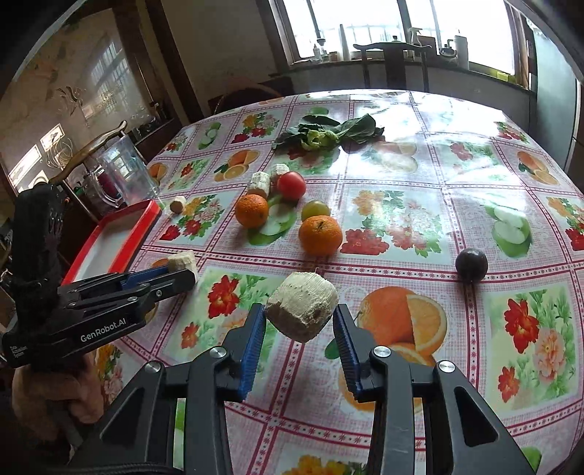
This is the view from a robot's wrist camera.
**Pick the nearer of point (120, 165) and the dark plum at pixel (471, 264).**
The dark plum at pixel (471, 264)

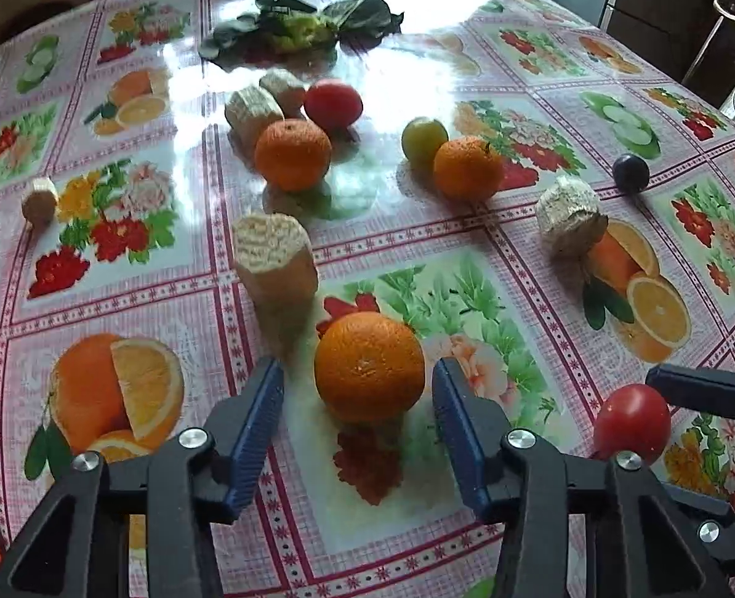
**Pick the nearer of the orange at pixel (369, 367) and the green fruit at pixel (425, 140).**
The orange

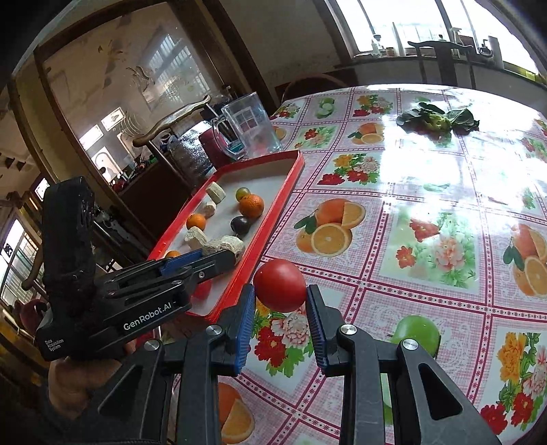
**Pick the nearer of point (128, 166) and the fruit-print tablecloth at pixel (410, 219).**
The fruit-print tablecloth at pixel (410, 219)

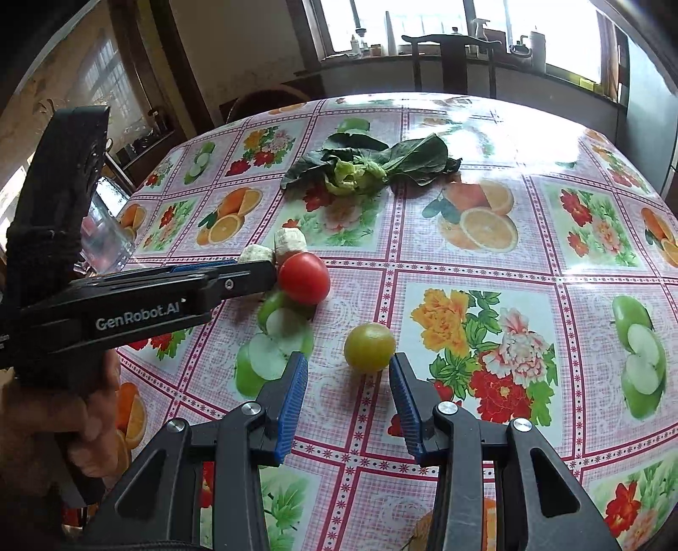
**Pick the nearer of the red tomato at pixel (304, 278) and the small green tomato at pixel (370, 348).**
The small green tomato

